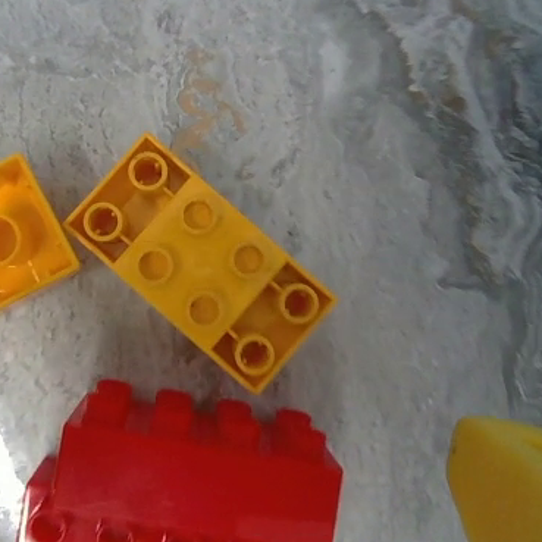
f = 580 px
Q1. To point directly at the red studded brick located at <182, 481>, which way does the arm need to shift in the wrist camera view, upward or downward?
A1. Down

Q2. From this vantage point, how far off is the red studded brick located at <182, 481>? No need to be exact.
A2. 5in

